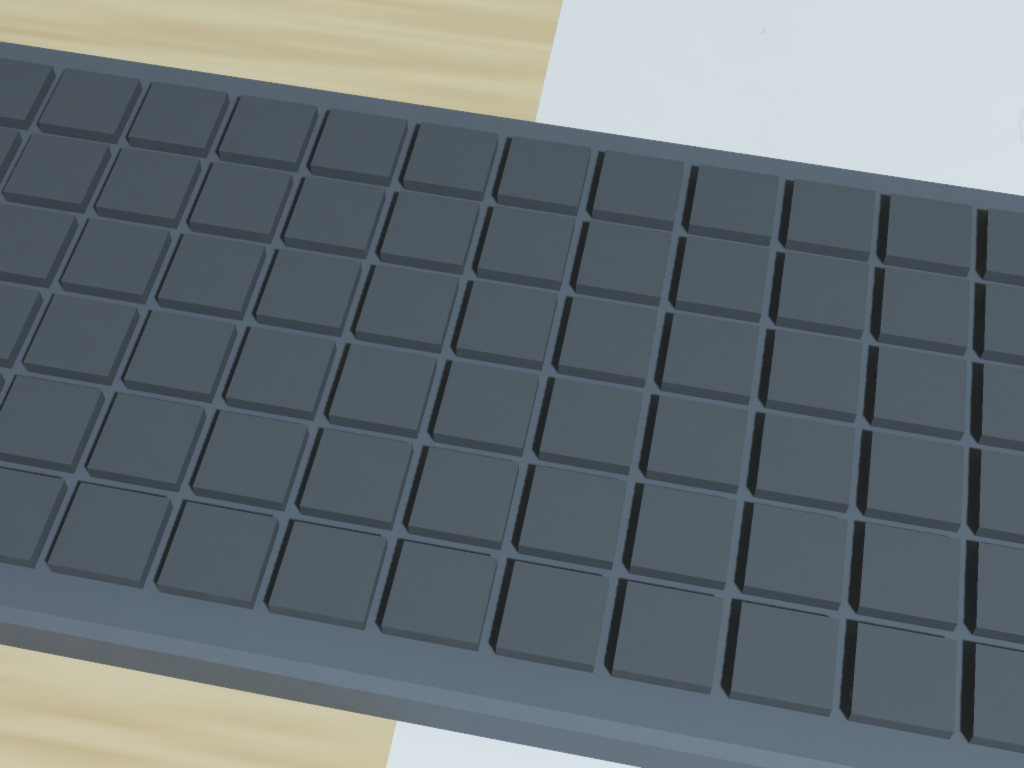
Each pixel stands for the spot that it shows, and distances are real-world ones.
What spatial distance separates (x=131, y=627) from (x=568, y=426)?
8.2 cm

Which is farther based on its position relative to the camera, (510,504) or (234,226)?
(234,226)

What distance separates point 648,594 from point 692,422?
3.5 cm

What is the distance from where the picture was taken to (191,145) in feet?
1.018

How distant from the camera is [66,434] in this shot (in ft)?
0.889

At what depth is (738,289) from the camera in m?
0.291

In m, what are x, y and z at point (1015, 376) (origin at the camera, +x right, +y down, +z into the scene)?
(0.091, -0.001, 0.280)

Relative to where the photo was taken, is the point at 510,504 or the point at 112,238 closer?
the point at 510,504

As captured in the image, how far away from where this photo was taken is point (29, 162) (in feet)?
1.008

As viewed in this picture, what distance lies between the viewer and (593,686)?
248 millimetres

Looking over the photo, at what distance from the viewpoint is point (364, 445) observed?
270 mm

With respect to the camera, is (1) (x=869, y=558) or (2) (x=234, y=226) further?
(2) (x=234, y=226)

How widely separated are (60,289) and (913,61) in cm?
19.4

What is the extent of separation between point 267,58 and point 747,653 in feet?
0.590

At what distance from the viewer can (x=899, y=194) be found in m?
0.309

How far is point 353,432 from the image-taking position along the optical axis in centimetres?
27.5

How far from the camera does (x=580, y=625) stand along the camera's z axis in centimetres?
25.1

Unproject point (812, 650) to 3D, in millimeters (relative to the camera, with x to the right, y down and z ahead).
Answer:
(48, 43, 249)

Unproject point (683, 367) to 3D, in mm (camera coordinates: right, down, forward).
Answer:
(31, -3, 281)

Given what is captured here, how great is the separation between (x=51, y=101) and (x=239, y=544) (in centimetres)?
11.4

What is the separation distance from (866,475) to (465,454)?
71 millimetres
